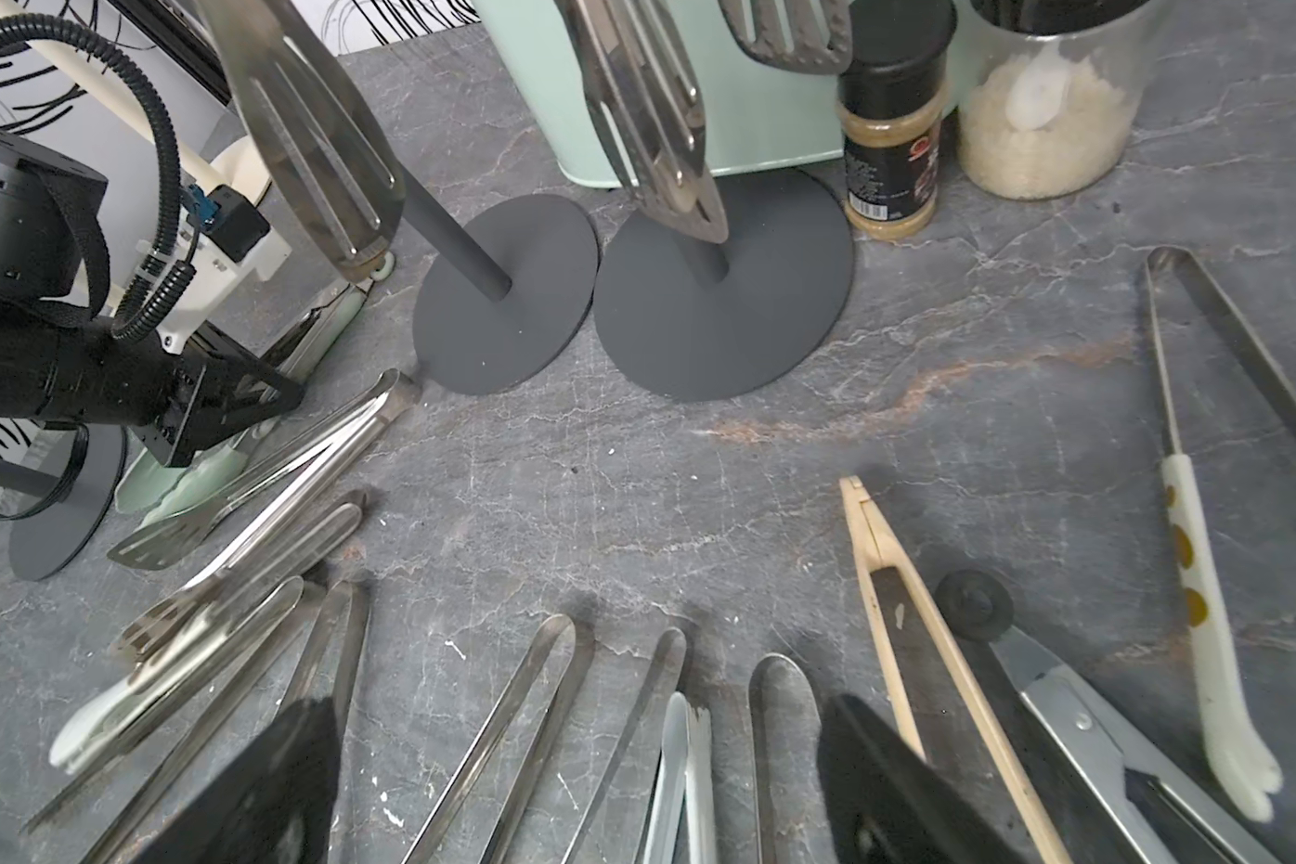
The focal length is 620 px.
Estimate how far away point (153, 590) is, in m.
0.443
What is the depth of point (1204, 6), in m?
0.281
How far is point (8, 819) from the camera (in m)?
0.413
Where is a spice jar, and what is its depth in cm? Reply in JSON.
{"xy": [905, 18], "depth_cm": 22.2}
